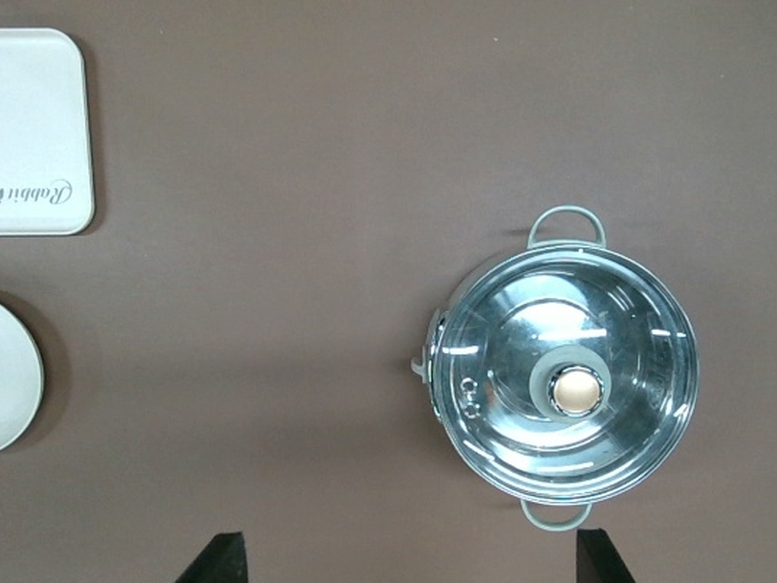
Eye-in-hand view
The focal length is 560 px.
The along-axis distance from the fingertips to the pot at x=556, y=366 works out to 12.1 in.
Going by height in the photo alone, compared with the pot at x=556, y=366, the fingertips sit lower.
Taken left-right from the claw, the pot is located 4.1 in to the right.
